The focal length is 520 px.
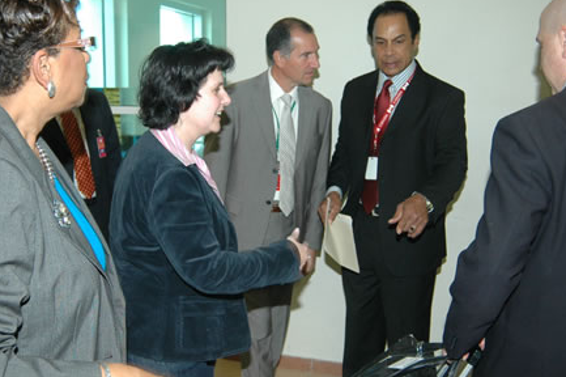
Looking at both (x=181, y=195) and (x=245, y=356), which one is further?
(x=245, y=356)

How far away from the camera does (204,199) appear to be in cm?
148

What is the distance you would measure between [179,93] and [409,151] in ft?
4.48

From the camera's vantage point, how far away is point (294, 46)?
8.36ft

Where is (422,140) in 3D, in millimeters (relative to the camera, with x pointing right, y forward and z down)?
(674, 2563, -230)

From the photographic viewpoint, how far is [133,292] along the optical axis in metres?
1.49

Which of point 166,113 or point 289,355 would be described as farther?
point 289,355

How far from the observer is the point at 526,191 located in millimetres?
1370

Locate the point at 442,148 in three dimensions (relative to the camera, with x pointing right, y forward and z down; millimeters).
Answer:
(764, 2550, -191)

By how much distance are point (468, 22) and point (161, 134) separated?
208cm

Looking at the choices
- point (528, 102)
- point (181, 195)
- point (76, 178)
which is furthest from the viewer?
point (528, 102)

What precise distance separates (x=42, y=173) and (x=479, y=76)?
254cm

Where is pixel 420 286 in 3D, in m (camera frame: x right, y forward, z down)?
(0.68, 2.61, 0.49)

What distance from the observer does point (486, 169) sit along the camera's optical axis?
297 centimetres

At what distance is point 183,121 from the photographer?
158 centimetres

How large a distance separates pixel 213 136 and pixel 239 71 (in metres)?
0.85

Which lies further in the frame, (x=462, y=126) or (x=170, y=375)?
(x=462, y=126)

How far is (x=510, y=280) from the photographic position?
1438mm

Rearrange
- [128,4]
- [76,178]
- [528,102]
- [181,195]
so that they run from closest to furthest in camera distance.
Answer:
[181,195]
[76,178]
[528,102]
[128,4]

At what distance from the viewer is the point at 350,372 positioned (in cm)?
283

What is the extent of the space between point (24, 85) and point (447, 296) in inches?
106

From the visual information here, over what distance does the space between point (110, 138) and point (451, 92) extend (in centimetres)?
172

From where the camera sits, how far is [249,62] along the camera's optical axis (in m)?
3.22
